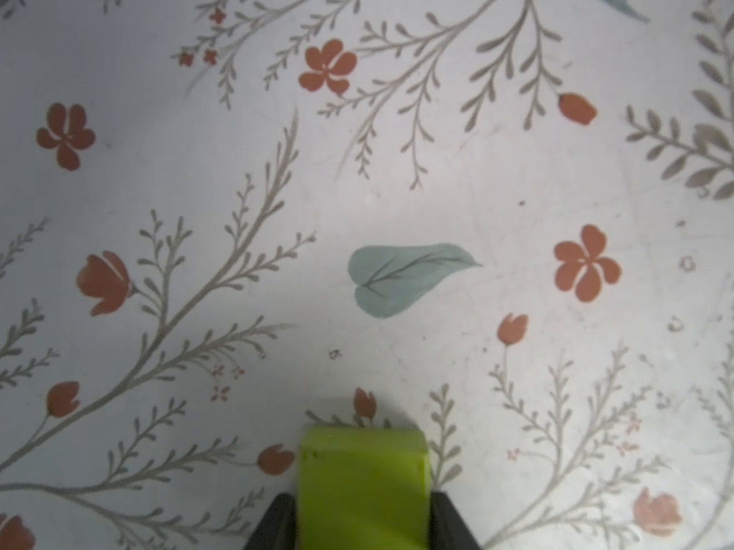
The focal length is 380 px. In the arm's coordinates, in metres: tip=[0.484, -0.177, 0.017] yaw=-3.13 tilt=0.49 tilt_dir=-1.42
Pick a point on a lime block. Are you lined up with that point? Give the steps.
Lime block: at (363, 545)
Spot straight below the gripper: (356, 512)
Offset right in the picture ~ 0.002 m
Offset up in the picture ~ -0.001 m
Picture right, in the arm's axes = (cos(yaw), sin(yaw)) = (cos(-3.13), sin(-3.13)) = (-1.000, -0.012)
Picture up, in the arm's axes = (-sin(yaw), cos(yaw)) = (0.012, -1.000)
Move = offset right * picture right + offset up * picture up = 0.002 * (-1.000, -0.012) + (-0.001) * (0.012, -1.000) = (-0.002, 0.001) m
Target = tip + move = (0.484, -0.177) + (-0.002, 0.001) = (0.482, -0.176) m
Length of the move = sqrt((-0.002)**2 + 0.001**2) = 0.002 m
Lined up (within 0.02 m)? 0.002 < 0.02, so yes
